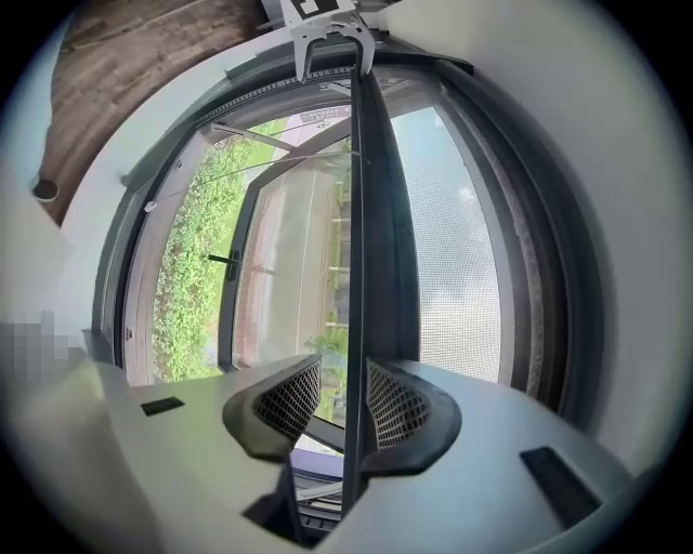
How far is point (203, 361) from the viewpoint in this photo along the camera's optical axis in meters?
2.68

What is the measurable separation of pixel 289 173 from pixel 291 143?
0.12 metres

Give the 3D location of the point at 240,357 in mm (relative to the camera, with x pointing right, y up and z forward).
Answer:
(-372, -294, 495)

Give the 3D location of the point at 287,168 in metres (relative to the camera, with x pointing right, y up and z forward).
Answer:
(-0.229, 0.432, 0.567)

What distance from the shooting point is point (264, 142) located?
17.53 inches

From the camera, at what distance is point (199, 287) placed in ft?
9.33

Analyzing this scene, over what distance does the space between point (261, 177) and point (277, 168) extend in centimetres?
10.3

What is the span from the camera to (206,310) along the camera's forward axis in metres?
2.96

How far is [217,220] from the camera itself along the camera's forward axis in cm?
324.1

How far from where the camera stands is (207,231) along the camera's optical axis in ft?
9.90

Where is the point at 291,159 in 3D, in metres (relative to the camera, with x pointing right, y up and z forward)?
(-0.198, 0.438, 0.523)

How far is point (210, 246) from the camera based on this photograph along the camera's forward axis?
3.13 m

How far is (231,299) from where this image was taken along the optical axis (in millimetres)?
542

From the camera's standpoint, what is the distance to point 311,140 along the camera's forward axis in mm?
450
